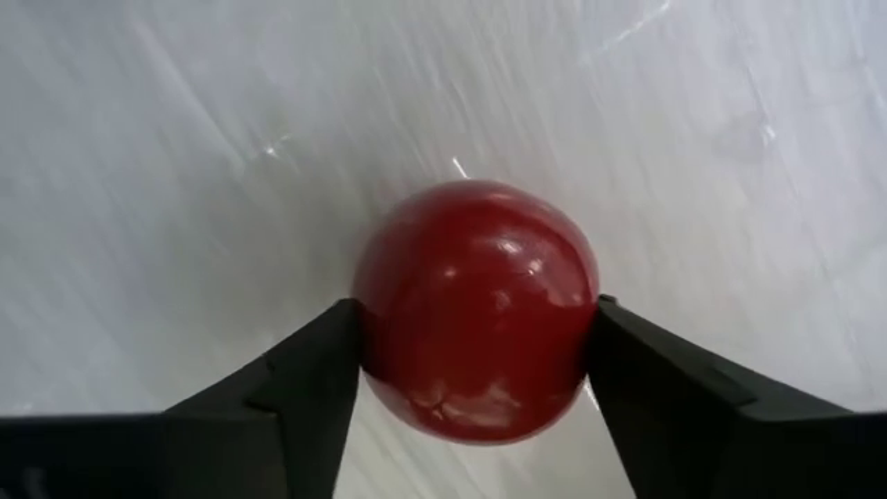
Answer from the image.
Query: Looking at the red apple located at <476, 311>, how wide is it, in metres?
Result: Roughly 0.052m
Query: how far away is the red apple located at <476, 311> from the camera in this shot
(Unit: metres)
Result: Roughly 0.089m
